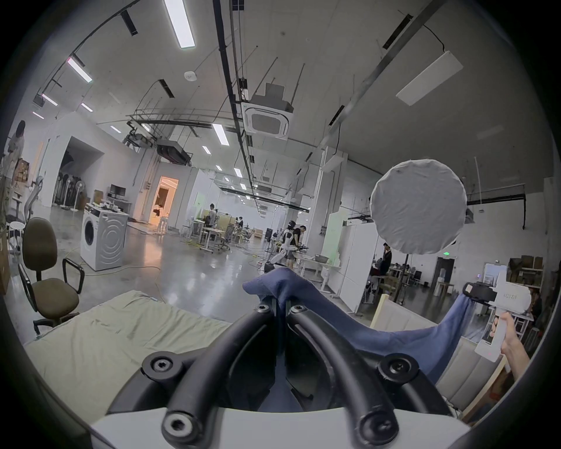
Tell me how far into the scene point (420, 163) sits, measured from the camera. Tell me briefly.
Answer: In this image, the depth of point (420, 163) is roughly 65.0 centimeters.
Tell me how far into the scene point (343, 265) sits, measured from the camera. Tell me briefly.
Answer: In this image, the depth of point (343, 265) is roughly 355.3 centimeters.
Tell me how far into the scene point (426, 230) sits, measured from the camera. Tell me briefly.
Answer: In this image, the depth of point (426, 230) is roughly 85.1 centimeters.
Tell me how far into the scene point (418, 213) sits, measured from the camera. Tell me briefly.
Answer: In this image, the depth of point (418, 213) is roughly 84.1 centimeters.
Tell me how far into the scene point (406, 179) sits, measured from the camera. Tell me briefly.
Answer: In this image, the depth of point (406, 179) is roughly 76.5 centimeters.
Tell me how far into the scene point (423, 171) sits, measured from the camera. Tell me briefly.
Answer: In this image, the depth of point (423, 171) is roughly 66.9 centimeters.
